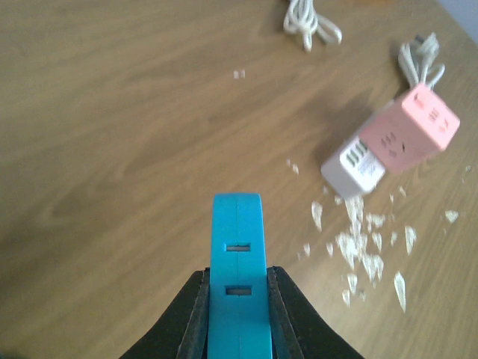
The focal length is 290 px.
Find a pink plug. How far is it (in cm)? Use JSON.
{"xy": [415, 129], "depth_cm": 27.2}
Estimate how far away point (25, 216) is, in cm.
19.8
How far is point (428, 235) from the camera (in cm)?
35.2
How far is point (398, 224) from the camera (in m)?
0.339
